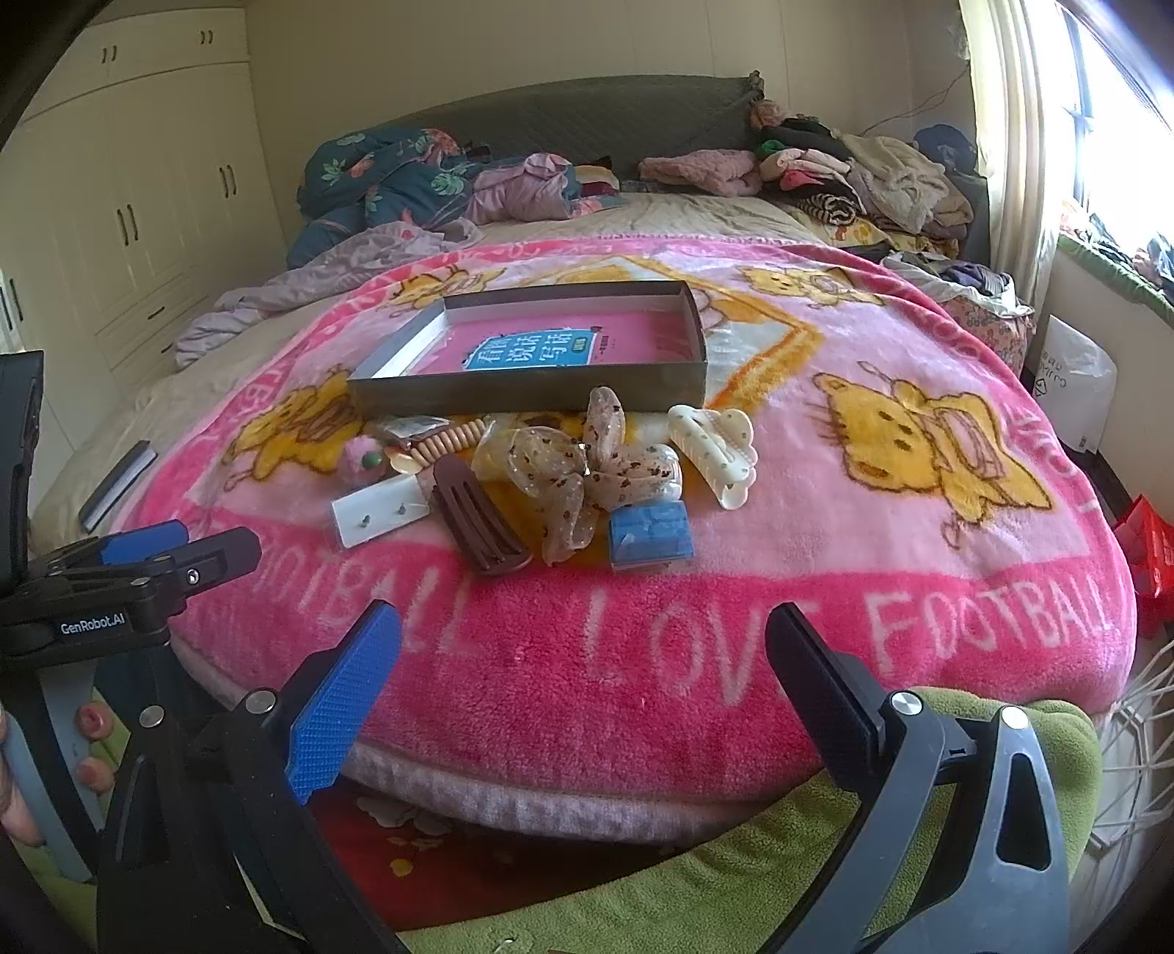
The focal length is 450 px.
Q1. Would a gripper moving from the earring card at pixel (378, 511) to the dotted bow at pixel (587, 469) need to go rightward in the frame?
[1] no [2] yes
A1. [2]

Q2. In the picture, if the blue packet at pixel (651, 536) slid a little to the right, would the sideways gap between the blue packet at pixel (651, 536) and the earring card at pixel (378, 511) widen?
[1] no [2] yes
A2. [2]

